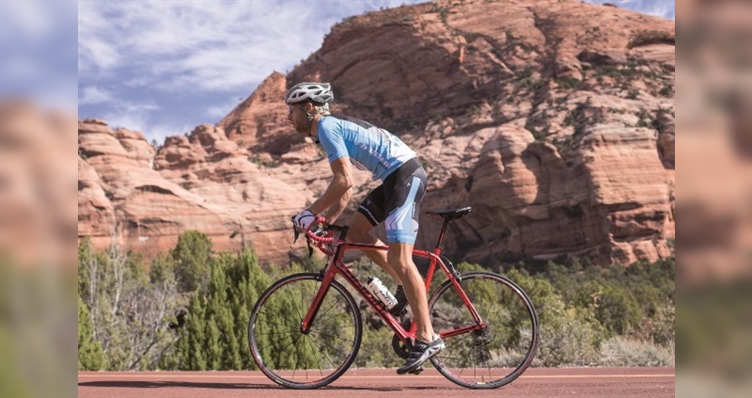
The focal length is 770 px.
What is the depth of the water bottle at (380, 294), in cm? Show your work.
Endpoints: (368, 277), (395, 305)
Actual span ≈ 25.0 cm
Span in the image = √((395 − 368)² + (305 − 277)²) = 39 px
Distance from the camera = focal length × actual span / span in the image = 770 × 25.0 / 39 = 493.6 cm
